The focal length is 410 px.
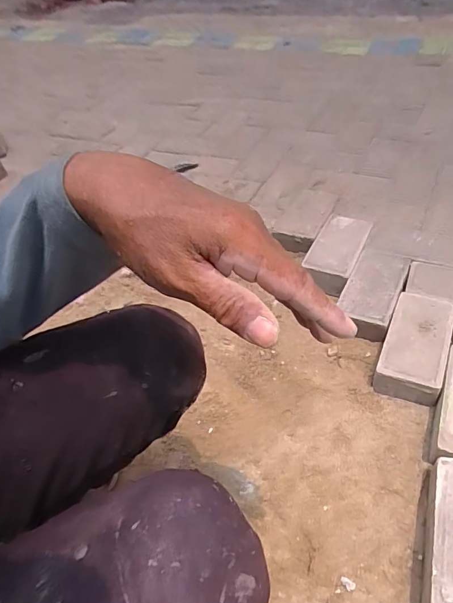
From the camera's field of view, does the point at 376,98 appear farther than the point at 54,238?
Yes

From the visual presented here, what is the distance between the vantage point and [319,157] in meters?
1.215

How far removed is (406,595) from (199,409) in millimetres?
403

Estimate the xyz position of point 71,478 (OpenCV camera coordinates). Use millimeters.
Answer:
(-132, 155, 361)

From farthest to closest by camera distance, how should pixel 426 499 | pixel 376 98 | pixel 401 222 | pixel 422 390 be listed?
pixel 376 98 > pixel 401 222 > pixel 422 390 > pixel 426 499

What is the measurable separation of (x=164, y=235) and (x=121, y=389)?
0.576 ft

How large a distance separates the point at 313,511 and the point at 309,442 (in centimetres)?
10.8

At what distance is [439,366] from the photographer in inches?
24.70

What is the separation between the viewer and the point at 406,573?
1.551ft

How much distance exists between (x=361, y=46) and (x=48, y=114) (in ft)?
4.540

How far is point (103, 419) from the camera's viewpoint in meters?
0.354

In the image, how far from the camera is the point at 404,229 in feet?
3.015

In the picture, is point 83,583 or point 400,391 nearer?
point 83,583

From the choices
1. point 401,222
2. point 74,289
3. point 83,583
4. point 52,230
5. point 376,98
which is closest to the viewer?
point 83,583

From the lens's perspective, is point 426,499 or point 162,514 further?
point 426,499

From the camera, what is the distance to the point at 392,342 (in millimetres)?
677

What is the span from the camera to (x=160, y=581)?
0.647ft

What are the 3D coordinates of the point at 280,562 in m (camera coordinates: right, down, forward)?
(0.072, 0.349, 0.506)

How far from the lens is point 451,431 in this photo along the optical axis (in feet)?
1.774

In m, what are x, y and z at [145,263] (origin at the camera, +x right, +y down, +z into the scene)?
(-0.042, -0.019, 0.232)

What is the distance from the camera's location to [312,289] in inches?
9.22

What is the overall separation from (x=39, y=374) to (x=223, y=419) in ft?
1.235

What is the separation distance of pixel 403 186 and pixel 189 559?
3.489 feet
